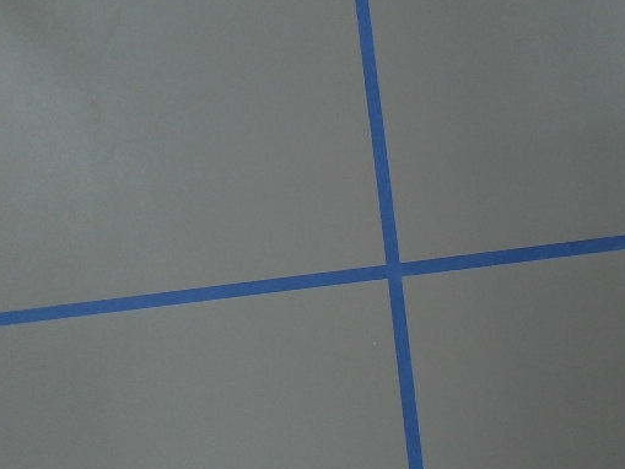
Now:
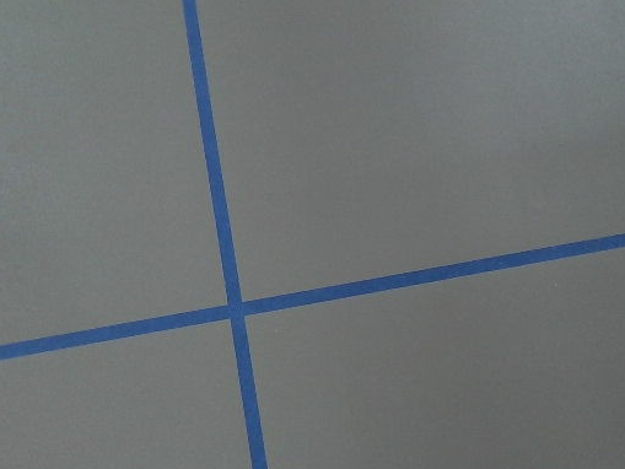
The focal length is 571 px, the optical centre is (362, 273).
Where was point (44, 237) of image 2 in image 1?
[215, 191]
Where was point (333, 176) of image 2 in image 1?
[497, 139]
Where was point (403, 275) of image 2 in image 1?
[565, 244]
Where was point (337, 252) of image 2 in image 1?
[497, 217]
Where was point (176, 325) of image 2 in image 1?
[336, 282]
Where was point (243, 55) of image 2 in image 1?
[409, 13]
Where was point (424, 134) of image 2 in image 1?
[595, 97]
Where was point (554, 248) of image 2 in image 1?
out of view
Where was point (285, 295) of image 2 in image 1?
[443, 258]
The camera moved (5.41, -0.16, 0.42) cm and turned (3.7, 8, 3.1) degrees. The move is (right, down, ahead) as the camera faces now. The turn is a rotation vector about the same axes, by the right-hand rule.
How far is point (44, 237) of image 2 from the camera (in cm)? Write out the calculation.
Match in image 1: (215, 191)
Lens distortion: small
With the camera's turn undone = (215, 191) rotated by (-3.7, -8, -3.1) degrees = (124, 236)
Parallax in x = 124 - 44 = 80 px
Pixels from centre = 124 - 362 = -238 px
Depth = (focal length * move right - pixels from centre * move ahead) / parallax = (571 * 5.41 - (-238) * 0.42) / 80 = (3089.11 - (-99.96)) / 80 = 3189.07 / 80 = 39.9 cm
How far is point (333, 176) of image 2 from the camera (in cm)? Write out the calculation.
Match in image 1: (497, 139)
Lens distortion: small
With the camera's turn undone = (497, 139) rotated by (-3.7, -8, -3.1) degrees = (408, 175)
Parallax in x = 408 - 333 = 75 px
Pixels from centre = 408 - 362 = 46 px
Depth = (focal length * move right - pixels from centre * move ahead) / parallax = (571 * 5.41 - 46 * 0.42) / 75 = (3089.11 - 19.32) / 75 = 3069.79 / 75 = 40.9 cm
